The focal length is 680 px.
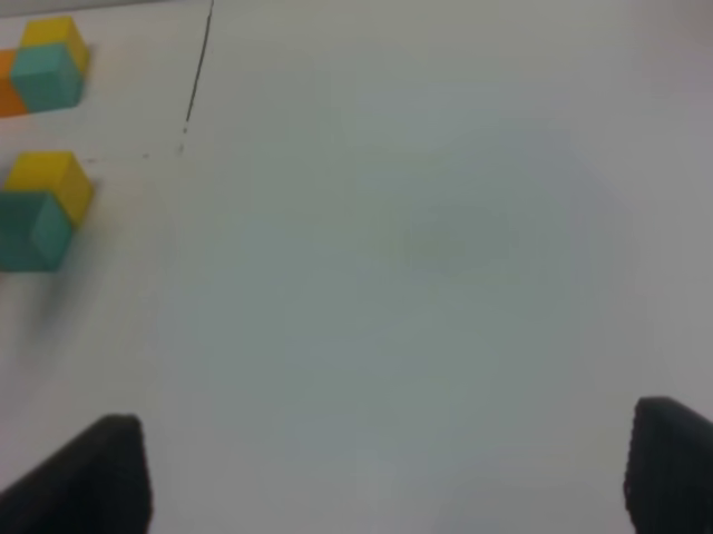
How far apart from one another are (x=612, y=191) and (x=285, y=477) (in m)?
0.28

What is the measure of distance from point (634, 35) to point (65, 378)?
503 millimetres

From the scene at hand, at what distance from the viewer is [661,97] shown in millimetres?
516

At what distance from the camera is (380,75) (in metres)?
0.55

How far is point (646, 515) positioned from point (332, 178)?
385 millimetres

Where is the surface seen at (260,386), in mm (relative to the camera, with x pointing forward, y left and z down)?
(379, 55, 66)

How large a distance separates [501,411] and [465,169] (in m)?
0.19

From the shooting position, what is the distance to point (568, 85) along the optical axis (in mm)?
530

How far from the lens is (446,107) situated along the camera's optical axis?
0.52m

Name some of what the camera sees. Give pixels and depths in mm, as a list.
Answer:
- green block (44,66): 522 mm

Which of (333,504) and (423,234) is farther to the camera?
(423,234)

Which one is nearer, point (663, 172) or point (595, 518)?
point (595, 518)

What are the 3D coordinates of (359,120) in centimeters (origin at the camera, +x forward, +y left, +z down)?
(51.7, 0.0, -11.2)

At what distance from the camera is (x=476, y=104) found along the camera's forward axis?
20.55 inches

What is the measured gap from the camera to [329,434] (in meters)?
0.36

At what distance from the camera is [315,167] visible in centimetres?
48.7

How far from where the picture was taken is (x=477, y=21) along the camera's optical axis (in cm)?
59.0
